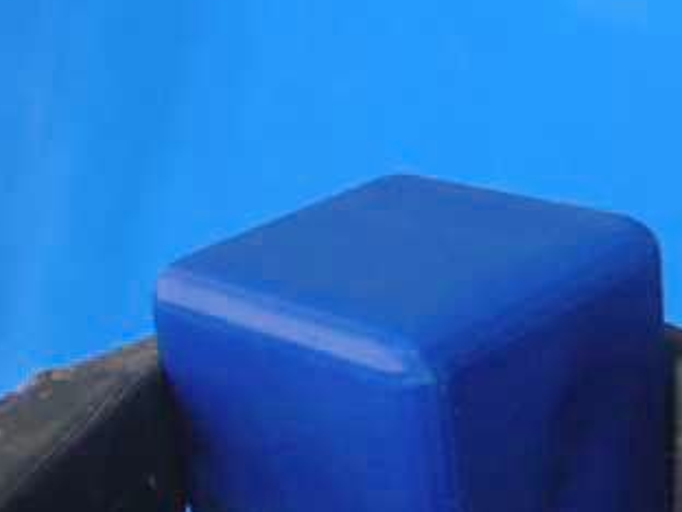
What is the distance between the camera and the surface at (189, 130)? Answer: 0.450 m
Quick check: how far is the surface at (650, 486) from the surface at (425, 375)? Answer: 0.035 m
Need depth of the surface at (29, 390) from the camera. Answer: 0.127 m
Tell me which of the surface at (398, 237) and the surface at (425, 375) is more distant from the lens. Answer: the surface at (398, 237)
